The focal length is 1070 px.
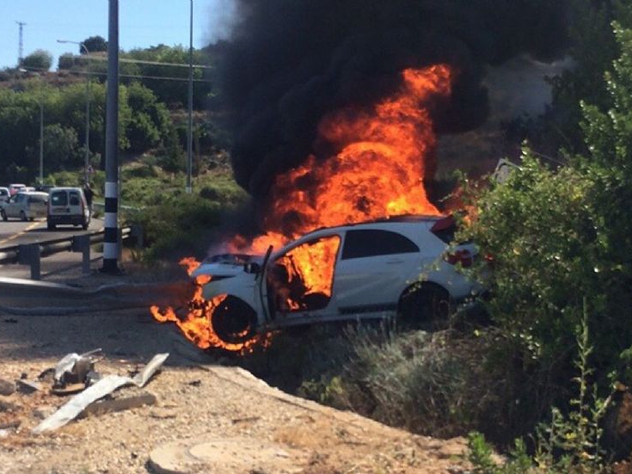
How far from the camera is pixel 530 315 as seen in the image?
26.2 feet

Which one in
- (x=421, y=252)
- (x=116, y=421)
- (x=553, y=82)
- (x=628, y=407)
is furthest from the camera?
(x=553, y=82)

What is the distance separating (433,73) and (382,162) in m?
2.28

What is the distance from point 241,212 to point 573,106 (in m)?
8.14

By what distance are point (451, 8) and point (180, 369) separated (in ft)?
39.2

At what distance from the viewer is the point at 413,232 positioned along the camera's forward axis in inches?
496

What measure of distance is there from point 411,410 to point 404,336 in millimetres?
1411

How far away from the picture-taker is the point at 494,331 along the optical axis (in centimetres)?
858

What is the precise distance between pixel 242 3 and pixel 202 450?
15.7 meters

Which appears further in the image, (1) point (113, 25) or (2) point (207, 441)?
(1) point (113, 25)

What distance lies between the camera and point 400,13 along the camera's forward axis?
20.4 meters

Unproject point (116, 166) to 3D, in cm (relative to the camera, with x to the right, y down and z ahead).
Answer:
(-372, -132, 2010)

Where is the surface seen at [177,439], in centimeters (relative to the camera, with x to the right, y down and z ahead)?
(-95, 139, 738)

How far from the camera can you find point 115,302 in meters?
13.7

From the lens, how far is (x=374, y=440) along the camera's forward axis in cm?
724

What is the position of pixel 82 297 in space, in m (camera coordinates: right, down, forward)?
(-2.92, 0.75, 13.50)

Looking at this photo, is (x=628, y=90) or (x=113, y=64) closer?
(x=628, y=90)

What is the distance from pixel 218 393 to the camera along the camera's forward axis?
8879mm

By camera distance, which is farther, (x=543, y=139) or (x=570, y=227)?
(x=543, y=139)

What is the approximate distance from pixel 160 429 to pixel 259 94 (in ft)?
47.7

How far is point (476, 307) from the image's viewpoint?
10183 mm

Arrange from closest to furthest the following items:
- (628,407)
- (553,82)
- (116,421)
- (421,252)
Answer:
(628,407) → (116,421) → (421,252) → (553,82)

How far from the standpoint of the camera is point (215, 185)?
41.7m
